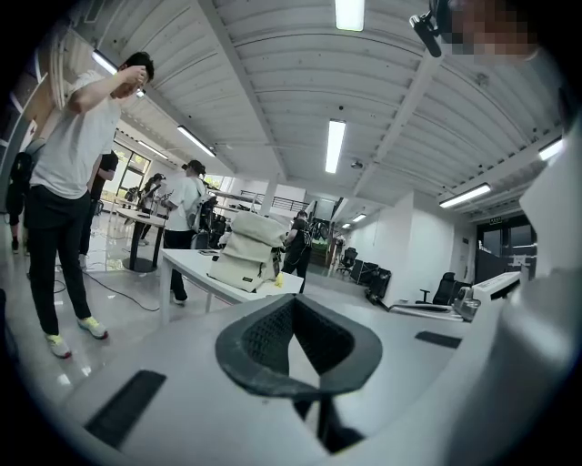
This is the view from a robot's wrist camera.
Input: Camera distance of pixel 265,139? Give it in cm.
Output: 230.8 cm
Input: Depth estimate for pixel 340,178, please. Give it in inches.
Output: 134.8 in
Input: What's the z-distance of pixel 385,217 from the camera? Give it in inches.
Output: 150.8 in
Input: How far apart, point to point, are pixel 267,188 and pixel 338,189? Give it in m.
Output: 2.116 m
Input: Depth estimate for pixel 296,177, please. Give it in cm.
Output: 400.2 cm
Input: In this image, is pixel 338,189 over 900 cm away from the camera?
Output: no
